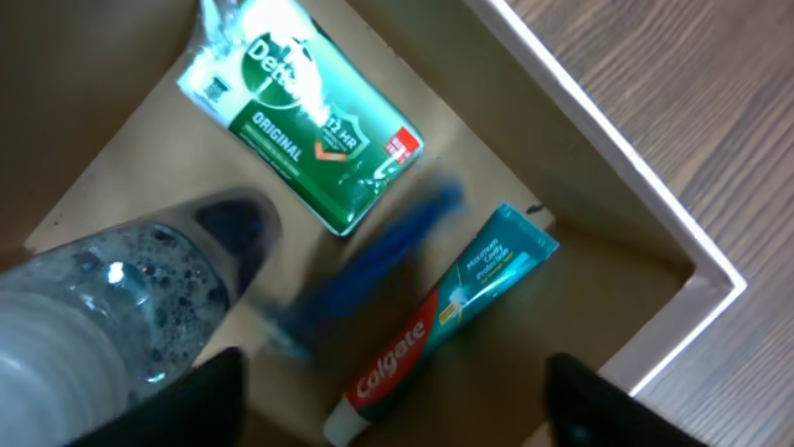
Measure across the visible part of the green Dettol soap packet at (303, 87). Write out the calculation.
Real size ≈ 5.2 cm
Opposite edges: (248, 146), (338, 50)
Size in pixels = √((338 - 248)² + (146 - 50)²) = 132 px
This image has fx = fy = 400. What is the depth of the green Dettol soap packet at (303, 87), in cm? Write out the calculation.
Distance = focal length · real size / size in pixels = 400 · 5.2 / 132 = 15.8 cm
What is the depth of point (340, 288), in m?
0.204
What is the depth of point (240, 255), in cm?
13.5
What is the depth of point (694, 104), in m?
0.203
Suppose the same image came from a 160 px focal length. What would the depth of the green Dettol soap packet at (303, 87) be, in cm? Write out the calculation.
Distance = focal length · real size / size in pixels = 160 · 5.2 / 132 = 6.3 cm
